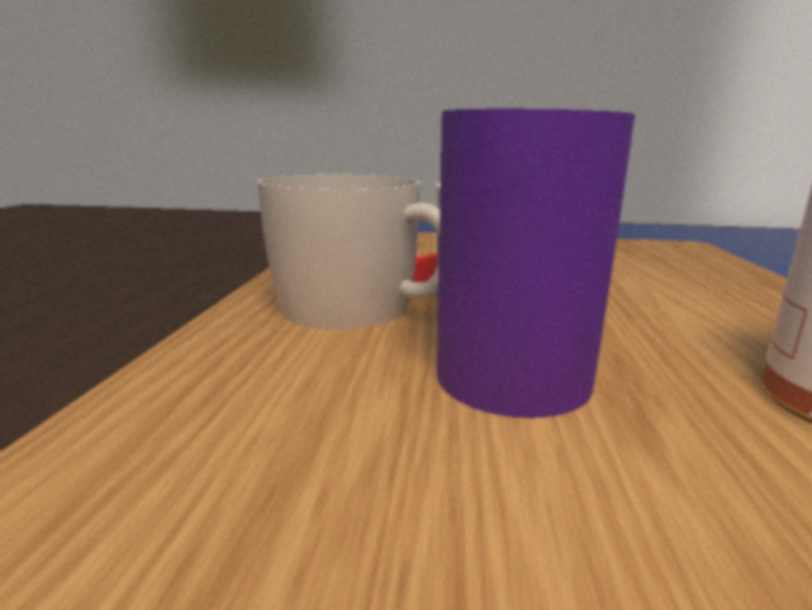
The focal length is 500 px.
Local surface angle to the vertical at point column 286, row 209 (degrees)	1
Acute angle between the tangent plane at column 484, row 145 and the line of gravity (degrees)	0
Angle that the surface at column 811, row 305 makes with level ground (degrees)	90
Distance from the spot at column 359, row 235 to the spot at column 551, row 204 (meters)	0.128
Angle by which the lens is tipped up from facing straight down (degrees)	71
